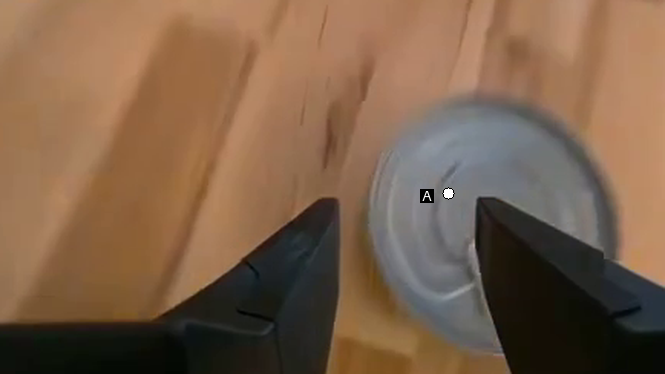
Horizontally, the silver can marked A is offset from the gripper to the right.
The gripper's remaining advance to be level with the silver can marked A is 0.05 meters.
